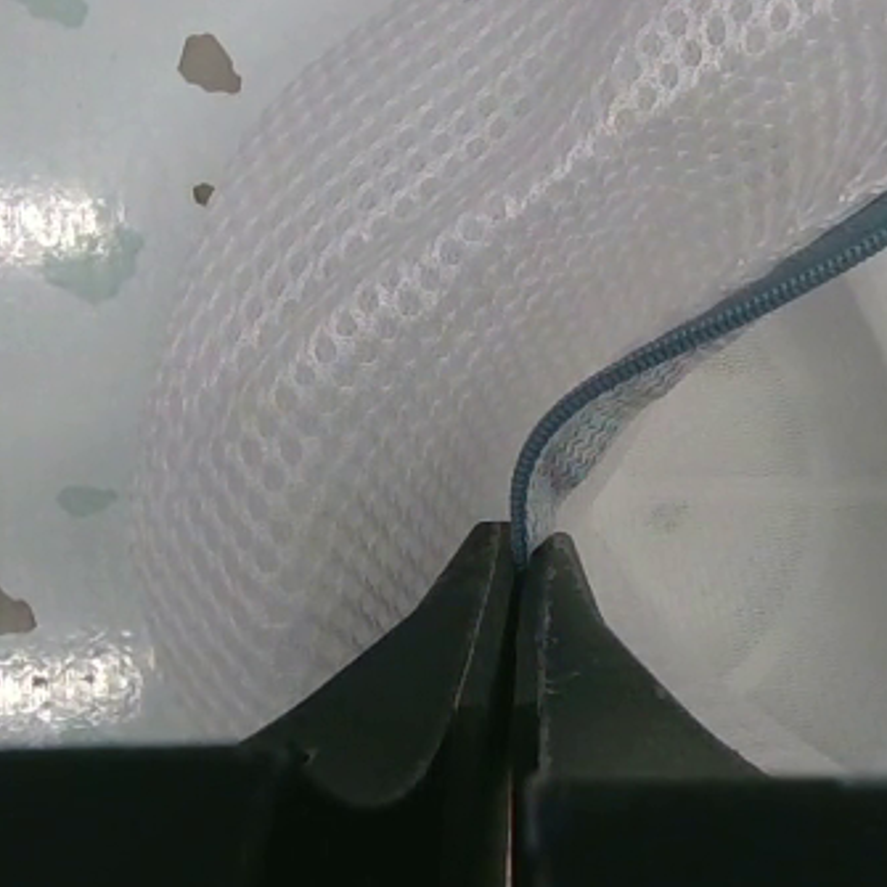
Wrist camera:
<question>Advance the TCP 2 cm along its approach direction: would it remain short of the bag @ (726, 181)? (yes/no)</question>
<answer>Yes</answer>
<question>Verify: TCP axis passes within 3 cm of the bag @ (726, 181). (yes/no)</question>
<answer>No</answer>
